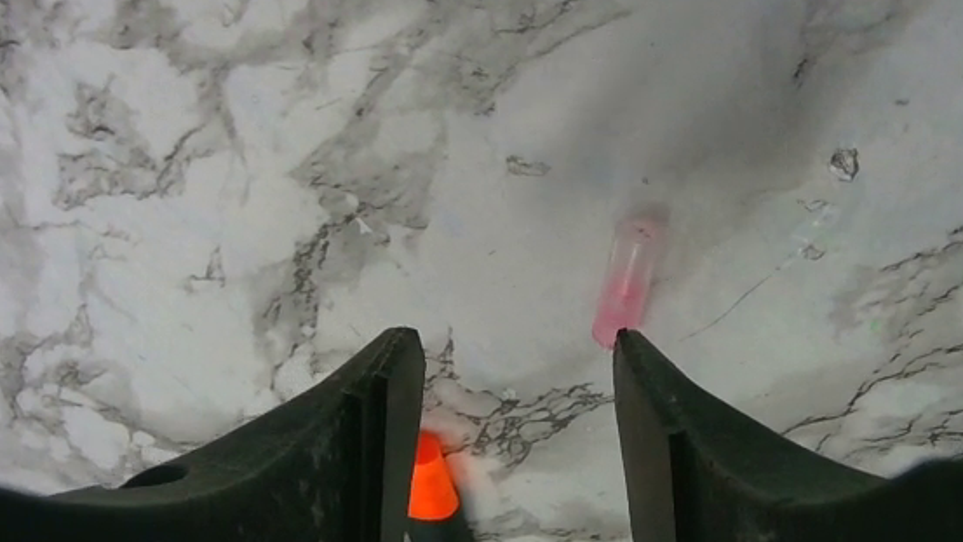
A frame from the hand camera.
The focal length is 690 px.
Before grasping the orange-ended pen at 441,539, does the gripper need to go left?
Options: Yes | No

Yes

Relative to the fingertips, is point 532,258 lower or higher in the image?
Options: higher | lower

higher

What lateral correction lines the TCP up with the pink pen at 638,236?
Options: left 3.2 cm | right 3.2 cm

right 3.2 cm

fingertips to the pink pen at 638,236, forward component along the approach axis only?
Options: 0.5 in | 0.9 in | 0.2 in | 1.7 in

1.7 in

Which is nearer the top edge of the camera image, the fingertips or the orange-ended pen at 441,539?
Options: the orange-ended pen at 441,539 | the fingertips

the fingertips

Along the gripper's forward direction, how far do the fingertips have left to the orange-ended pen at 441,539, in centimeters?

0.9 cm.

